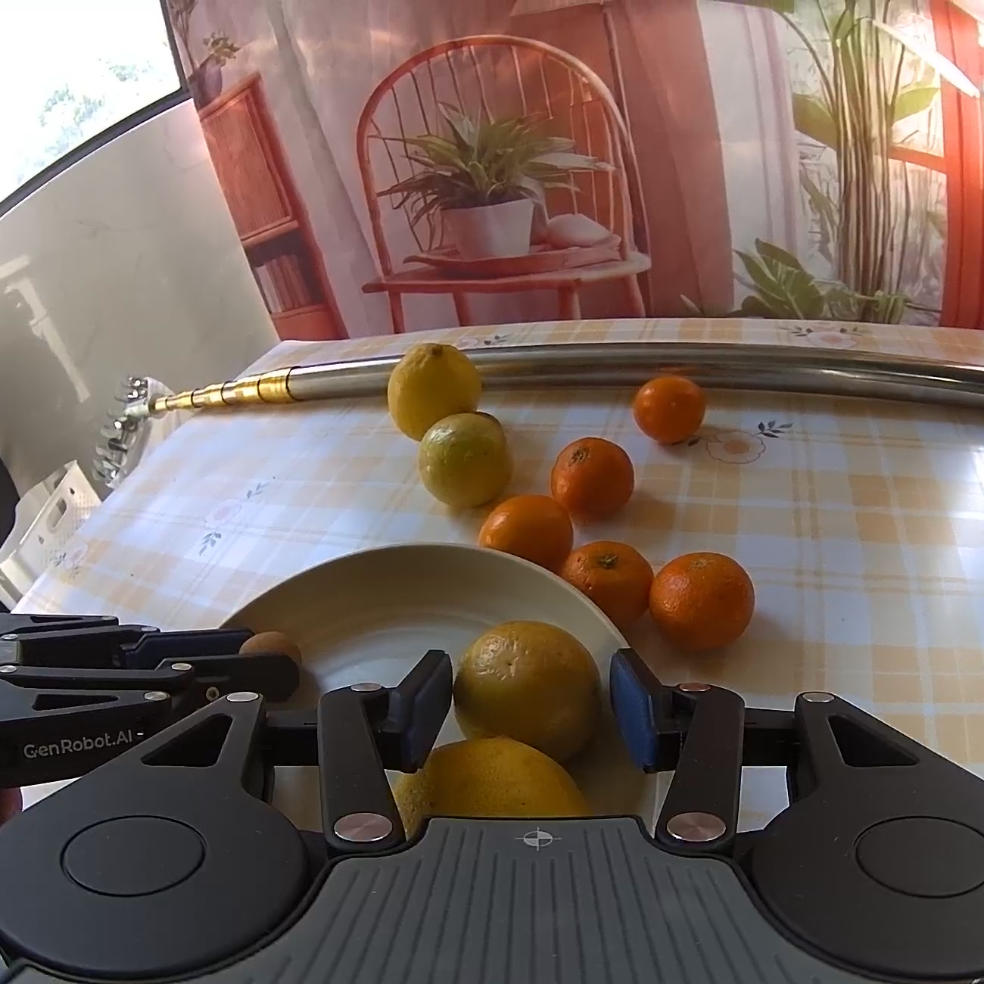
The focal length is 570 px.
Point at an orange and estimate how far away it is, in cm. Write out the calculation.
Location: (702, 599)
Opposite edges: (649, 602), (754, 602)
Span in the image = 754 − 649 = 105 px
True span ≈ 3.7 cm
Distance = focal length × true span ÷ span in the image = 570 × 3.7 ÷ 105 = 20.1 cm
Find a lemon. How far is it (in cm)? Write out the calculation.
Location: (462, 453)
Opposite edges: (453, 414), (473, 505)
Span in the image = √((473 − 453)² + (505 − 414)²) = 93 px
True span ≈ 4.6 cm
Distance = focal length × true span ÷ span in the image = 570 × 4.6 ÷ 93 = 28.2 cm
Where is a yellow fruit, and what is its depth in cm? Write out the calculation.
Location: (433, 384)
Opposite edges: (389, 407), (472, 363)
Span in the image = √((472 − 389)² + (407 − 363)²) = 94 px
True span ≈ 5.4 cm
Distance = focal length × true span ÷ span in the image = 570 × 5.4 ÷ 94 = 32.7 cm
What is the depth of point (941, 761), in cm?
6.0
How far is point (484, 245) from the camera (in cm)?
74.6
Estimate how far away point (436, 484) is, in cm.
27.5
